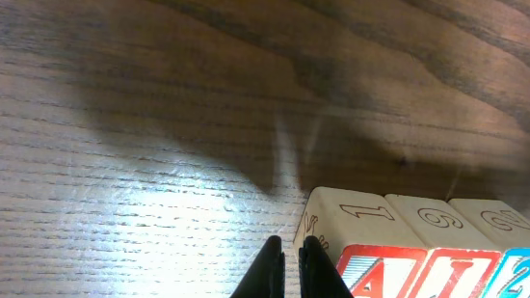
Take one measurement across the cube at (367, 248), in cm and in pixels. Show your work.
Actual size ≈ 4.2 cm
Endpoints: (309, 197), (409, 285)
Size in pixels = √((409 - 309)² + (285 - 197)²) = 133 px
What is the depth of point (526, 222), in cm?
12.4
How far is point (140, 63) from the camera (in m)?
0.082
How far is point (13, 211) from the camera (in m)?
0.090
